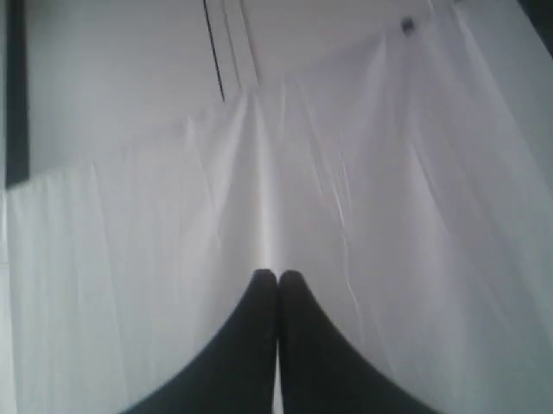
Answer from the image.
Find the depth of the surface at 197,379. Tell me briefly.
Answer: About 67 mm.
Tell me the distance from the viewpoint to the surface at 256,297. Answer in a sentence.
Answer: The surface at 256,297 sits about 97 mm away.
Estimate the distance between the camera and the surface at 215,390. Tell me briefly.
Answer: Around 64 mm.
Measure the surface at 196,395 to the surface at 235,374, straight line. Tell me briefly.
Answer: Estimated: 8 mm.
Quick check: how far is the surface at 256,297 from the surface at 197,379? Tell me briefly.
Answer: ~31 mm
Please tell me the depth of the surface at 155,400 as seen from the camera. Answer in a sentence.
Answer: It's 61 mm away.
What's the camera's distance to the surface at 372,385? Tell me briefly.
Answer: 66 mm.
